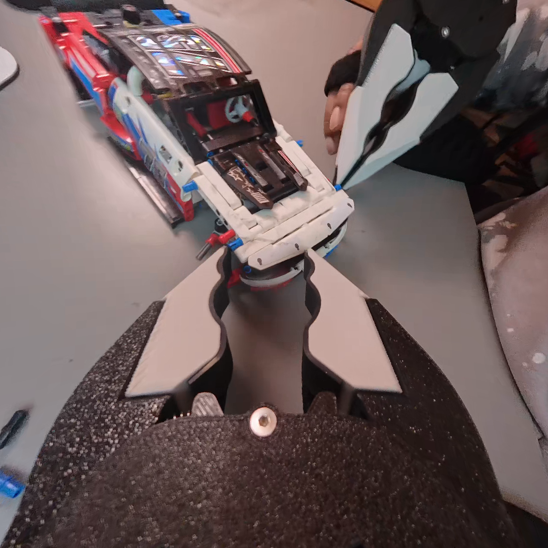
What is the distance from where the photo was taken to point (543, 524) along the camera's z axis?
149mm

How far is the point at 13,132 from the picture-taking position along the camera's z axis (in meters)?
0.177

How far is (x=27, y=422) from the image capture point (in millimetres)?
117

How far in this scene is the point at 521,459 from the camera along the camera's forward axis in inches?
6.79

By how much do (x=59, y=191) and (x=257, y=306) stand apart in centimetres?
16.7

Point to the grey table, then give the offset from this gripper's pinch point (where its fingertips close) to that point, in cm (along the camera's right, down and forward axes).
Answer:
(74,237), offset (-13.7, -1.1, 0.5)

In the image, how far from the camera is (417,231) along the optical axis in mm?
244

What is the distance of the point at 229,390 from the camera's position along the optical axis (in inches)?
5.72

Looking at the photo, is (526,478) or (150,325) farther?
(526,478)

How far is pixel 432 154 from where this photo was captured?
0.902ft

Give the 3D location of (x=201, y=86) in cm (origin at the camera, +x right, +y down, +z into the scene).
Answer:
(-4.7, -12.0, 14.7)

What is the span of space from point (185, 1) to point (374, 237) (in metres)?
0.405

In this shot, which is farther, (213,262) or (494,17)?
(494,17)

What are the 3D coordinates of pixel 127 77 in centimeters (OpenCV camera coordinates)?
(-9.3, -12.5, 14.6)

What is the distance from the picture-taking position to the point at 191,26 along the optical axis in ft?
0.548

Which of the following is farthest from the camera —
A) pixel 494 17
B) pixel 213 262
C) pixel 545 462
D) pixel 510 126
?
pixel 510 126

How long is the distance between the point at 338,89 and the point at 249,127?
0.088 meters

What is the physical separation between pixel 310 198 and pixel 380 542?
15.9 cm

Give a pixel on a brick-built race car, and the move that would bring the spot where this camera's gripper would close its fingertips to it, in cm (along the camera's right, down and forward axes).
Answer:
(267, 213), offset (-0.5, -2.5, -0.2)
